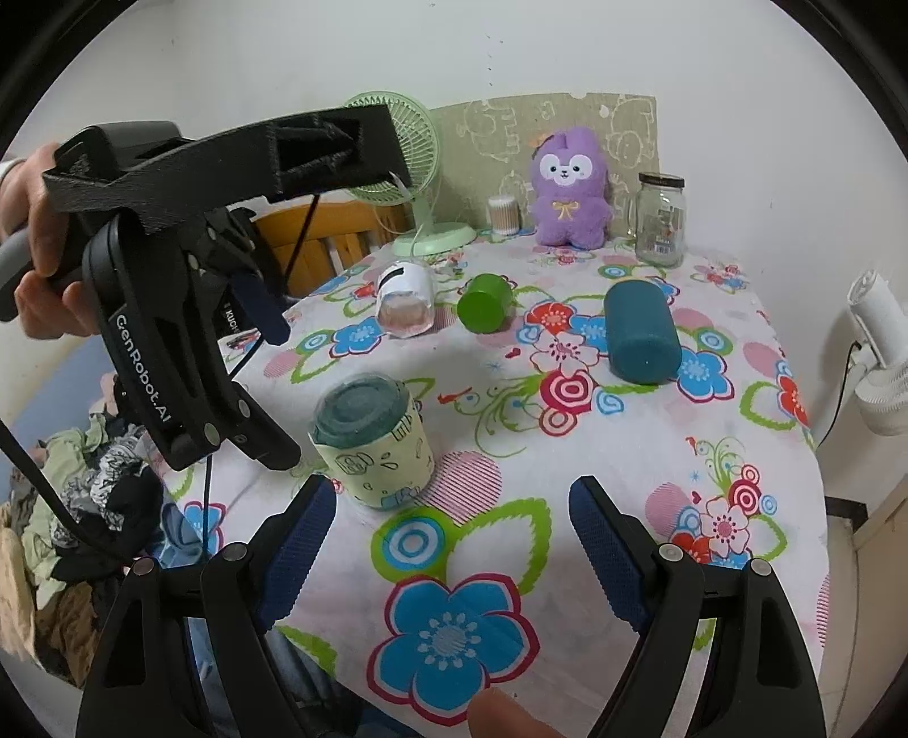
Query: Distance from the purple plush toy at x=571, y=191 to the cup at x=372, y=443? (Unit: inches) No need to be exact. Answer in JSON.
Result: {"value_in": 20}
